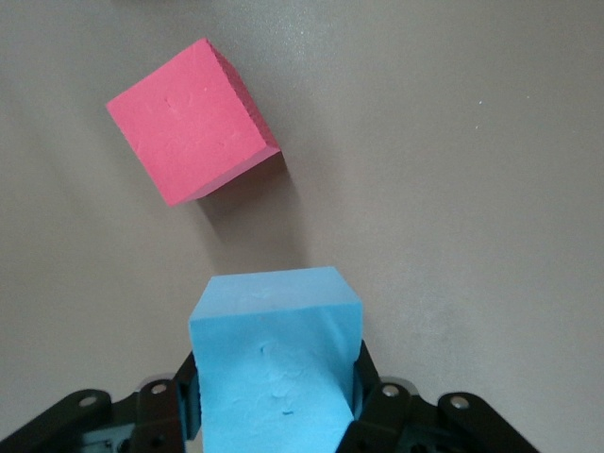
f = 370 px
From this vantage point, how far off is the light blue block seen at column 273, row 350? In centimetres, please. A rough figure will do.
Close to 13 cm.

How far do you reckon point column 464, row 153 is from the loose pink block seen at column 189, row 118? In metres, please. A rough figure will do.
That's roughly 0.17 m.

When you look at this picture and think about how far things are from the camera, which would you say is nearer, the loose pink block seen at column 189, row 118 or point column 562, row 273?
The loose pink block seen at column 189, row 118, by the look of it.

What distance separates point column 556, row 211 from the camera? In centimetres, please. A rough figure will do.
Somewhere near 24 cm.

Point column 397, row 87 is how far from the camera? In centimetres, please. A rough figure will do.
That's 23 cm.

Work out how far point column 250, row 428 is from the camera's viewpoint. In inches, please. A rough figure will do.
I'd say 5 in.

